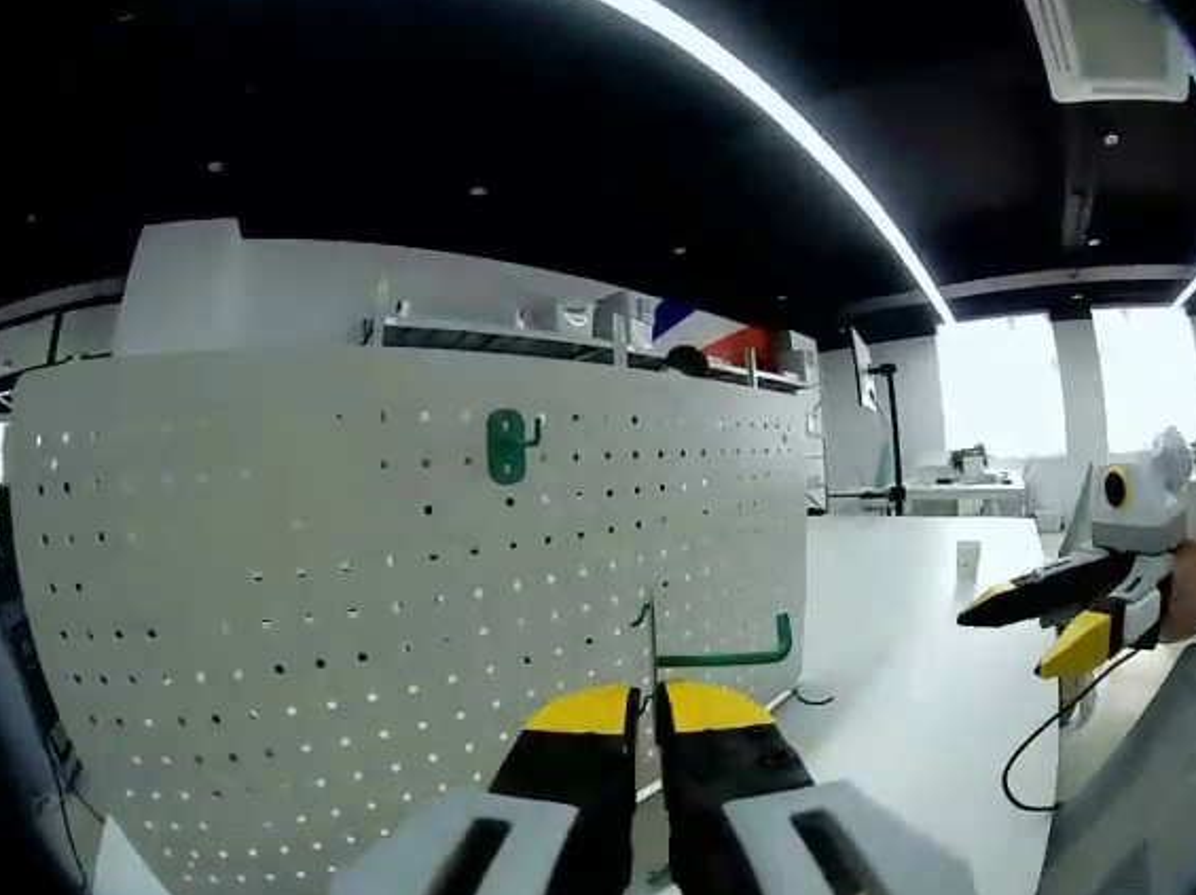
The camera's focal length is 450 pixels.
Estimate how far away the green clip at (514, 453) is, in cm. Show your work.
Real size ≈ 4.4 cm
Edge pixels: (514, 411), (514, 483)
Size in pixels = 483 - 411 = 72 px
Distance = focal length * real size / size in pixels = 450 * 4.4 / 72 = 27.5 cm
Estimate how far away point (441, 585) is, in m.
0.232
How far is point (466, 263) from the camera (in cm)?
261.5
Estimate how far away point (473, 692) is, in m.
0.239
